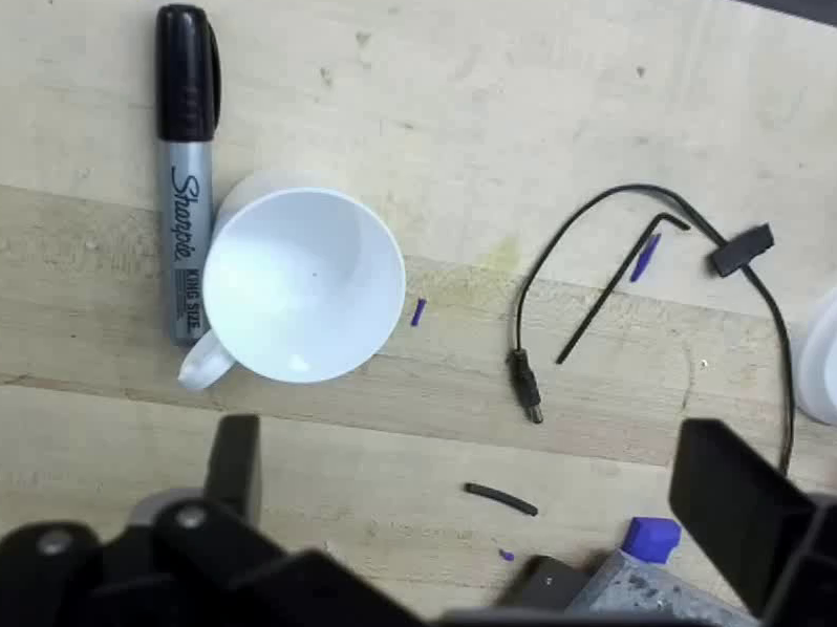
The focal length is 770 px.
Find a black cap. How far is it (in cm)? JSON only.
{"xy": [188, 46], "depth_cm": 29.4}
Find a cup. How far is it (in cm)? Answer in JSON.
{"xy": [304, 266], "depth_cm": 34.1}
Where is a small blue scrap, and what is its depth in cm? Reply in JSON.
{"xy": [653, 532], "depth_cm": 43.7}
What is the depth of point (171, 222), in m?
0.319
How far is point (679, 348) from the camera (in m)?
0.399
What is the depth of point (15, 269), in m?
0.338
